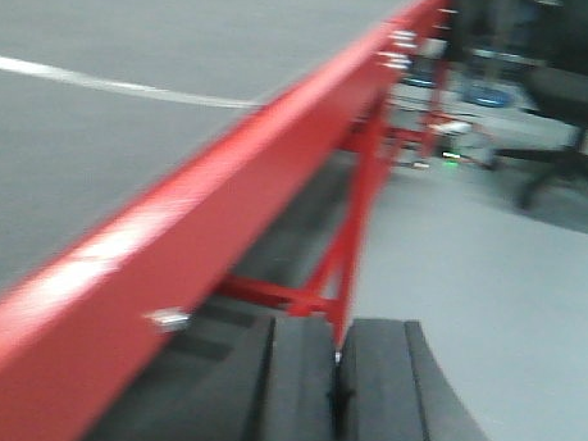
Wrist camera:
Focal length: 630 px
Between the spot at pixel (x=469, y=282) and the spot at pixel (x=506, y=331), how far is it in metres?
0.26
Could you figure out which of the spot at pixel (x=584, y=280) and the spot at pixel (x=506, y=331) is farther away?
spot at pixel (x=584, y=280)
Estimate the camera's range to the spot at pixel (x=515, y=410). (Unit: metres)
1.42
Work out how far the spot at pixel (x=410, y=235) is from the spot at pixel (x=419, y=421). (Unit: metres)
2.20
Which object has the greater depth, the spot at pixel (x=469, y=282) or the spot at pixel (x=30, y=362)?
spot at pixel (x=469, y=282)
